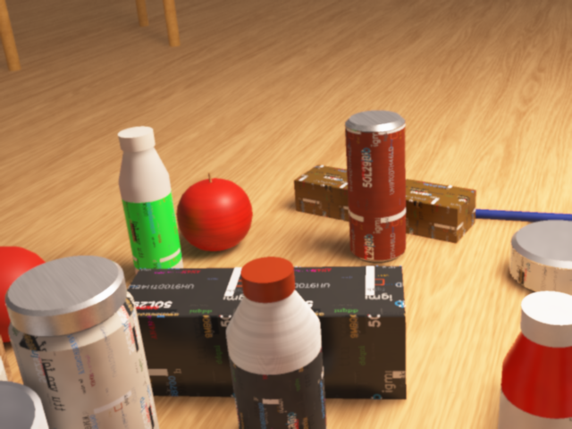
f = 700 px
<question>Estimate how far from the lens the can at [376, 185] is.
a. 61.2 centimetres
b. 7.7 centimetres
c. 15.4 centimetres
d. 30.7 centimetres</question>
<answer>a.</answer>
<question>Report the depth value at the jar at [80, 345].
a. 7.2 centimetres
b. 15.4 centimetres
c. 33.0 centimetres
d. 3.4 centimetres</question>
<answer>c.</answer>
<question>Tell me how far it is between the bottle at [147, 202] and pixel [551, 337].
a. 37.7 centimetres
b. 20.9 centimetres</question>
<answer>a.</answer>
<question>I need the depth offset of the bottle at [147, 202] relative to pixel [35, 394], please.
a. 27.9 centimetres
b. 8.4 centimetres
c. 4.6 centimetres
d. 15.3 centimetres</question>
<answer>a.</answer>
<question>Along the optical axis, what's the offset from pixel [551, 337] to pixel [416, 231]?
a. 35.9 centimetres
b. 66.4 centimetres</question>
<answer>a.</answer>
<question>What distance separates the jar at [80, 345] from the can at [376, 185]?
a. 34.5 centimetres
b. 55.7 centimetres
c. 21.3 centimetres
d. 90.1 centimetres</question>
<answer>a.</answer>
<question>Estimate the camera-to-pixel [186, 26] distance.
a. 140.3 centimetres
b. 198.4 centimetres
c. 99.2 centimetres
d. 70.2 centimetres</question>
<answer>b.</answer>
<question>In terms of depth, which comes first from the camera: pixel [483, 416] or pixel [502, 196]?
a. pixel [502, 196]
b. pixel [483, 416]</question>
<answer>b.</answer>
